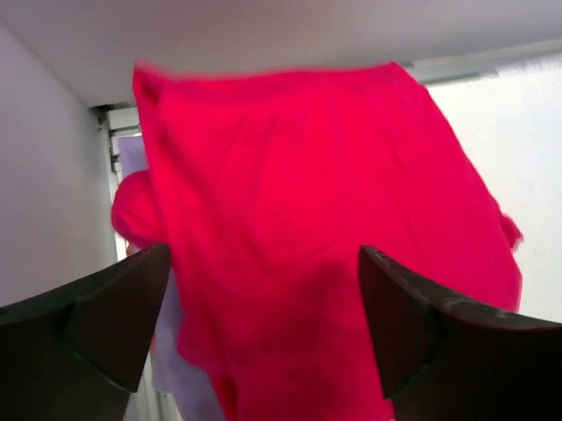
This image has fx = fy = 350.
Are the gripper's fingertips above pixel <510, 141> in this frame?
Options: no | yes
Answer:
no
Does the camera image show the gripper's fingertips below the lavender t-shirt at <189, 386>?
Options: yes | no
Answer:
no
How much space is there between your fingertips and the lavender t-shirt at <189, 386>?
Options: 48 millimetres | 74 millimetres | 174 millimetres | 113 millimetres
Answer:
113 millimetres
